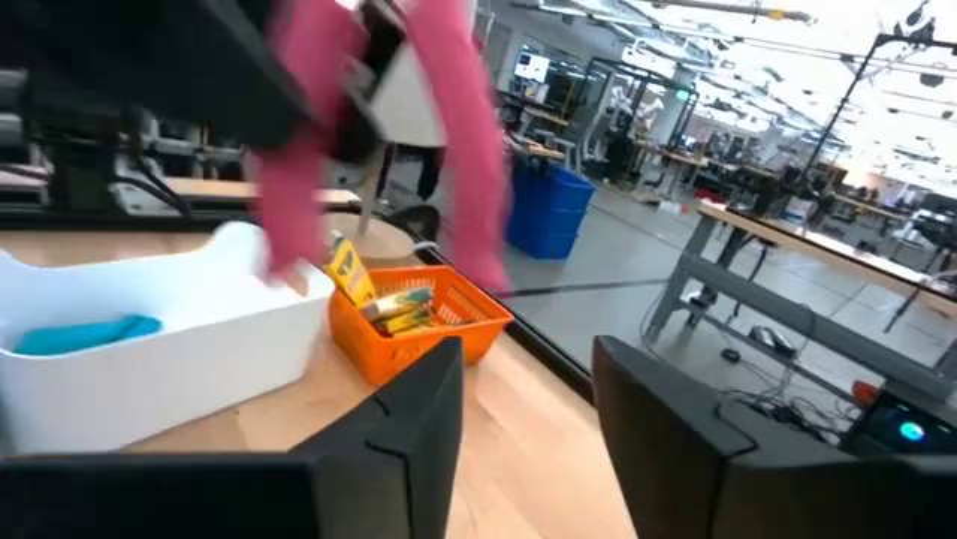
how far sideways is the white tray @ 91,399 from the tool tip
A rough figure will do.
Left by 9 inches.
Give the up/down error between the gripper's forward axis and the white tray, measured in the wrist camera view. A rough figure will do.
Down by 4 inches.
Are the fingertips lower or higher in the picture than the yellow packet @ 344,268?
The fingertips are lower in the picture.
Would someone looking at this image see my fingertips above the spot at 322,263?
No.
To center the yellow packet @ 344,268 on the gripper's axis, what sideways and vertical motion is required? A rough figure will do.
You'd move 5 inches left and 4 inches down.
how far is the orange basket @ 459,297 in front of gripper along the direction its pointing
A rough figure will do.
~15 inches.
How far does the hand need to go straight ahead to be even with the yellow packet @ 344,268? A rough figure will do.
~12 inches.
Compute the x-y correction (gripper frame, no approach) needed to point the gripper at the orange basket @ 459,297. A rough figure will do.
Left by 1 inch / down by 6 inches.
